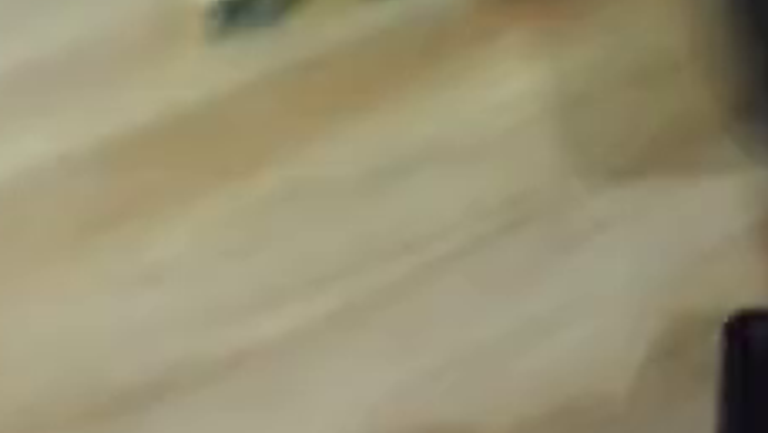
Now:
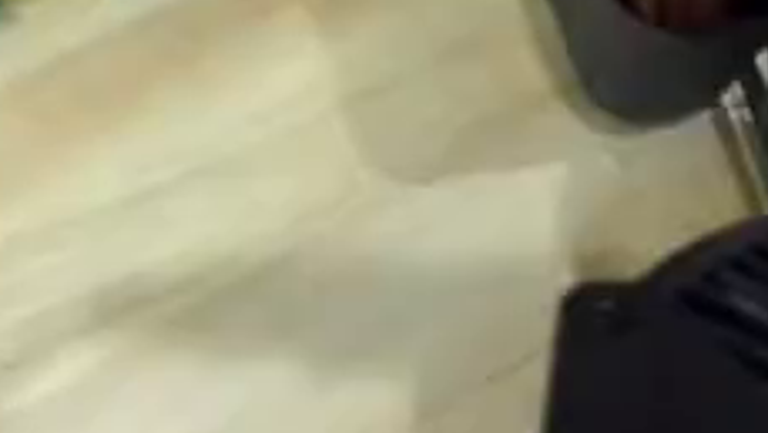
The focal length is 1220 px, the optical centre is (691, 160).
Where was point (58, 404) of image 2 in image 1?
[309, 337]
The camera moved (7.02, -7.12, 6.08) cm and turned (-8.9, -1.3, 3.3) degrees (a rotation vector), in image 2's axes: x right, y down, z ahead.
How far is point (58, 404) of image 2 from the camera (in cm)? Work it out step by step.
Match in image 1: (309, 337)
Lens distortion: small
Without the rotation = (309, 337) rotated by (8.9, 1.3, -3.3) degrees = (349, 166)
Disparity in x = 349 − 58 = 291 px
Pixels from centre = 349 − 691 = -342 px
Depth = (focal length × move right − pixels from centre × move ahead) ÷ disparity = (1220 × 7.02 − (-342) × 6.08) ÷ 291 = (8564.4 − (-2079.36)) ÷ 291 = 10643.76 ÷ 291 = 36.6 cm
